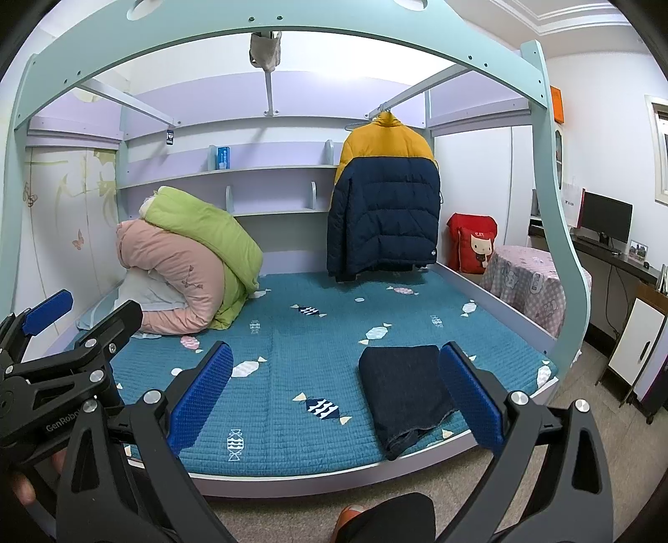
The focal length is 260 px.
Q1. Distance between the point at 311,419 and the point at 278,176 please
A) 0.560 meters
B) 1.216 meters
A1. B

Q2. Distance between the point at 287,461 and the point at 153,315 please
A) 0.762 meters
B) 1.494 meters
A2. A

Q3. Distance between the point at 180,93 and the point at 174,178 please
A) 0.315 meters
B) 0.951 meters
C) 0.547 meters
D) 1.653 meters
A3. C

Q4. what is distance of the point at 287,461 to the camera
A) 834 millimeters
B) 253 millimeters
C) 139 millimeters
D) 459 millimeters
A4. D

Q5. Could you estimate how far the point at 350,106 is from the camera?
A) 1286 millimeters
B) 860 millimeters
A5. A

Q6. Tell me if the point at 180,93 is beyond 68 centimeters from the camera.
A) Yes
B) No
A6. A

